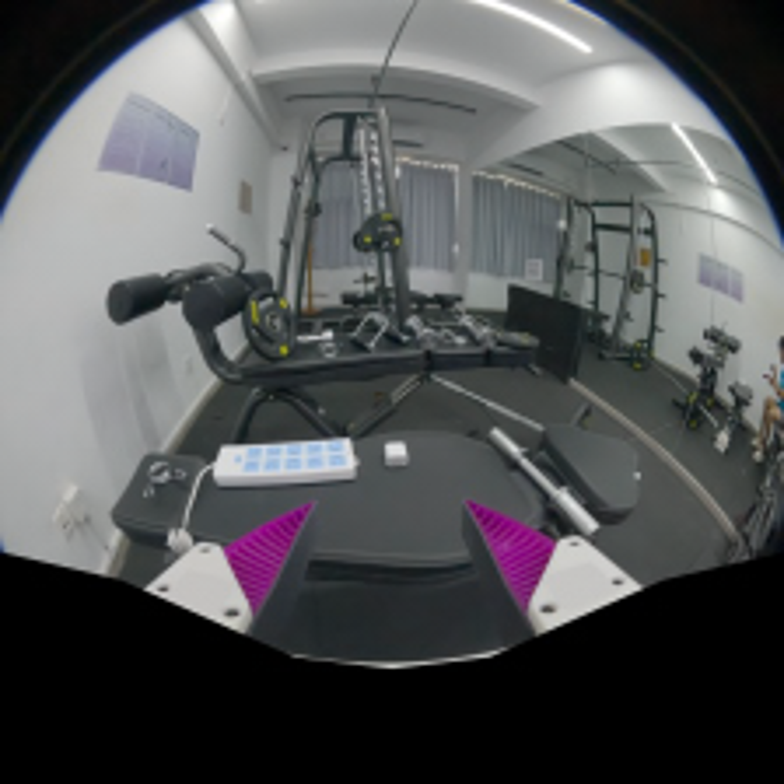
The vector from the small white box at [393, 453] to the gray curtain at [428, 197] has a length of 473.6 centimetres.
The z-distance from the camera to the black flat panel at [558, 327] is 241.9 centimetres.
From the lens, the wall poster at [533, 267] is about 274.4 centimetres away.
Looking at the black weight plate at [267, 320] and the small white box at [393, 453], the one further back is the black weight plate.
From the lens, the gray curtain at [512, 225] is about 447.2 centimetres away.
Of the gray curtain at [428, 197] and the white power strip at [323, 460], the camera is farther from the gray curtain.
